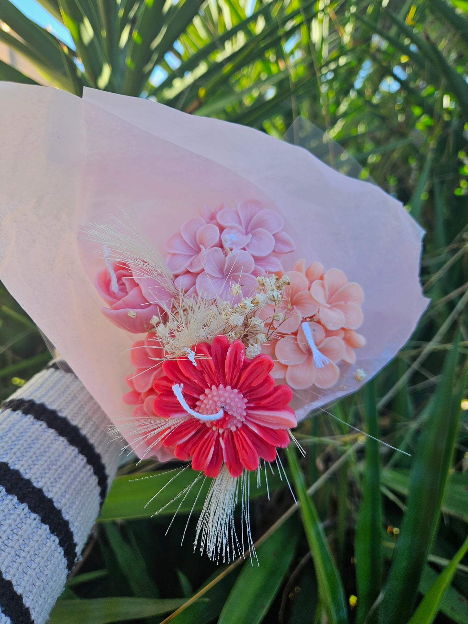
the red gerbera flower @ (237, 403) span across: 7 centimeters
nearer to lens (the red gerbera flower @ (237, 403) / the pink hydrangea blossom @ (255, 230)): the red gerbera flower
